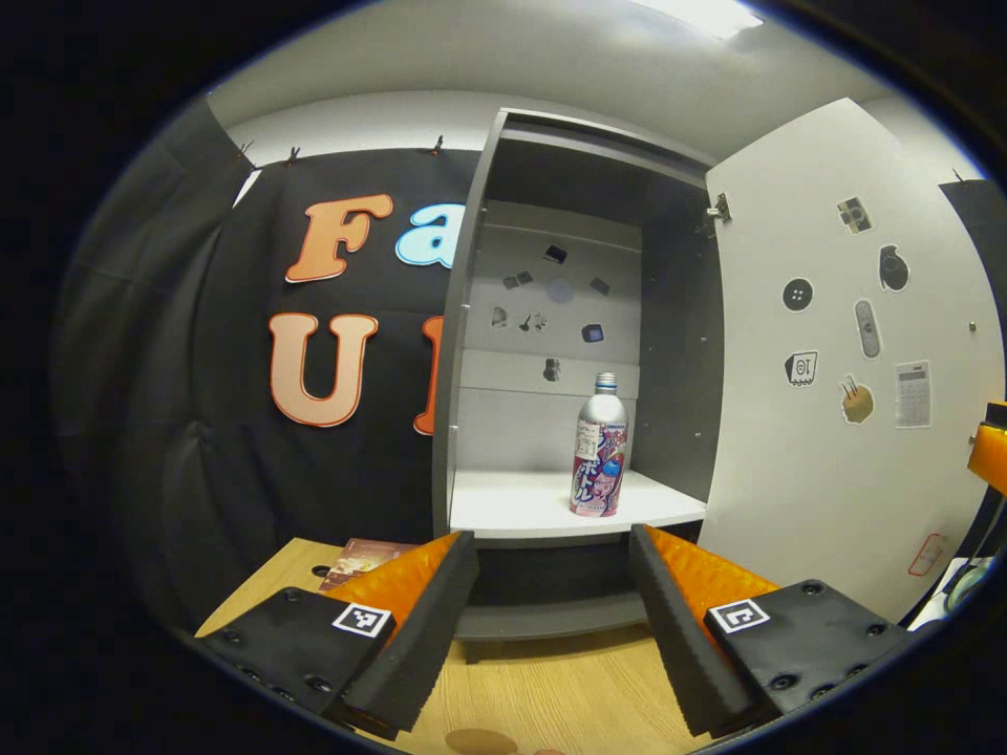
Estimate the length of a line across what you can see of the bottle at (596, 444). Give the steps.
Physical size ≈ 6.4 cm
Opposite edges: (575, 442), (627, 447)
Apparent size = √((627 - 575)² + (447 - 442)²) = 52 px
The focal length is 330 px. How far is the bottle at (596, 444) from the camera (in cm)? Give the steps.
Depth = focal length · physical size / apparent size = 330 · 6.4 / 52 = 40.6 cm
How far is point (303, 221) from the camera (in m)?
0.669
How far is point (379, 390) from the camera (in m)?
0.701
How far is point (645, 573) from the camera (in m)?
0.111
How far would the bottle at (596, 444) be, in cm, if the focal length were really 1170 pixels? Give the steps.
Depth = focal length · physical size / apparent size = 1170 · 6.4 / 52 = 144.0 cm
